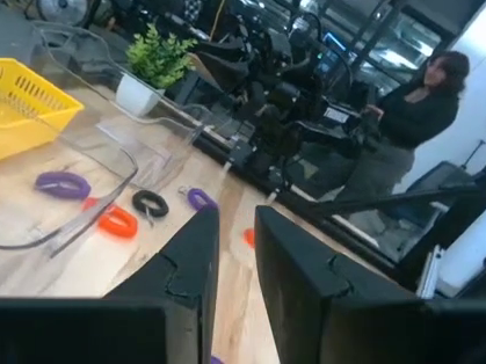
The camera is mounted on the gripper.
1. Say whether the purple keychain near 64,184 is left of the gripper. (yes/no)
yes
2. What is the forward (approach-axis) distance from the jaw tips to the purple keychain near 64,184? [inches]
11.4
